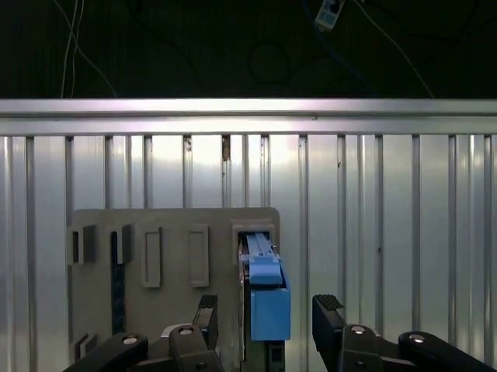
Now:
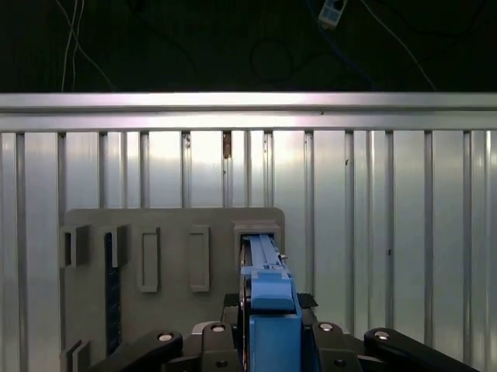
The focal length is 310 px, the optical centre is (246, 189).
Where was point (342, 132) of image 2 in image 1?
[335, 136]
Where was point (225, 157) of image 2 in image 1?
[224, 160]
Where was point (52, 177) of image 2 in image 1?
[60, 179]
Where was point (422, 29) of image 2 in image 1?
[416, 32]
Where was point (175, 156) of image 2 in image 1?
[177, 159]
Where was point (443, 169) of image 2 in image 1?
[429, 171]
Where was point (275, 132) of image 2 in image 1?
[271, 136]
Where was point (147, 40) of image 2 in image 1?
[146, 43]
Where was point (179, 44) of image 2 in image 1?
[178, 47]
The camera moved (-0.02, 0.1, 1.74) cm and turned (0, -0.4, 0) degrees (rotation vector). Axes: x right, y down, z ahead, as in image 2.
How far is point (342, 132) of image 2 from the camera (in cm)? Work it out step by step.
Same point in image 1: (335, 136)
Lens distortion: small
With the camera's turn undone = (335, 136) rotated by (0, 0.4, 0) degrees = (337, 136)
Shift in x = 337 - 342 = -5 px, too small to triangulate
Estimated depth ≈ 30.1 cm
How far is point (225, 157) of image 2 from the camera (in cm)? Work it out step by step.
Same point in image 1: (224, 160)
Lens distortion: small
With the camera's turn undone = (224, 160) rotated by (0, 0.4, 0) degrees = (226, 160)
Shift in y = 160 - 157 = 3 px, too small to triangulate
Estimated depth ≈ 30.1 cm
